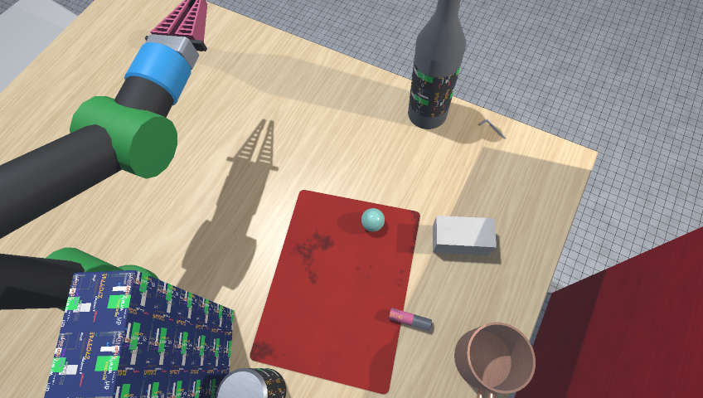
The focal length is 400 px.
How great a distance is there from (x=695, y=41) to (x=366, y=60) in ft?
4.97

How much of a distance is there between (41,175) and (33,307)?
0.18 metres

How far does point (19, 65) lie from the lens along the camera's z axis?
1.44 metres

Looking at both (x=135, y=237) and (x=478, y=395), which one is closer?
(x=478, y=395)

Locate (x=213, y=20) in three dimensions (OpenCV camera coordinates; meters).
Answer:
(-0.315, -0.408, 0.924)

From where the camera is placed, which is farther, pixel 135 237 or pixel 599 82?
pixel 599 82

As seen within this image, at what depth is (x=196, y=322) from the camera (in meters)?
0.53

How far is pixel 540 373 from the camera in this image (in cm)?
122.3

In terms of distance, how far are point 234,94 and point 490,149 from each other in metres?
0.52

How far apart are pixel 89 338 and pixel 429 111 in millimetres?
593

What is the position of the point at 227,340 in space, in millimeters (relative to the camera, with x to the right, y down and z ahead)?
(-193, 220, 630)

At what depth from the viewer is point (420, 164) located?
29.55 inches

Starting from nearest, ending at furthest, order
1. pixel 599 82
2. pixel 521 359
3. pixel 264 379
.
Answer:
pixel 264 379 < pixel 521 359 < pixel 599 82

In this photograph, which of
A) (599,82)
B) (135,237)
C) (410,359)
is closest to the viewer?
(410,359)

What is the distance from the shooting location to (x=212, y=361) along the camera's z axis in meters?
0.57

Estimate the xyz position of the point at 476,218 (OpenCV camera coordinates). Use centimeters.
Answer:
(20.1, 3.1, 65.2)

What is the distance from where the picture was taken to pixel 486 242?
25.05 inches

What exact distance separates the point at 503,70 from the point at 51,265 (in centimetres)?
186.2

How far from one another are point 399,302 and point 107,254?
520 mm

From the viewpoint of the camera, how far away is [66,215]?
2.472 feet

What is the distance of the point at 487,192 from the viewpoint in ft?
2.37

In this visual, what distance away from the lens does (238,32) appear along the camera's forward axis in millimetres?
905

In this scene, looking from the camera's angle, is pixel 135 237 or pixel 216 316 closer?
pixel 216 316
